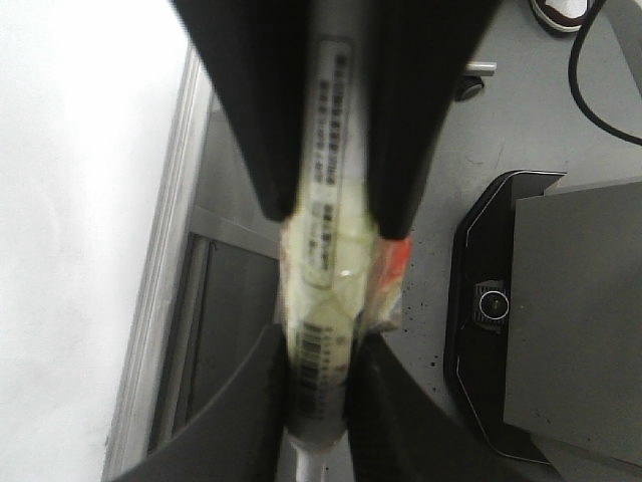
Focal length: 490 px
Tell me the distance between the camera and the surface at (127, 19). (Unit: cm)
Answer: 25.4 cm
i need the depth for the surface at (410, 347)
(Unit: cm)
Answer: 102.2 cm
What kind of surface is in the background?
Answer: A plain grey surface
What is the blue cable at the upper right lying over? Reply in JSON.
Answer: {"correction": "The cable at the upper right is black, not blue.", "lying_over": "a grey surface"}
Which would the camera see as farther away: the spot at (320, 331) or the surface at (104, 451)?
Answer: the surface at (104, 451)
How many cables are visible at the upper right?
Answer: There is one cable visible there.
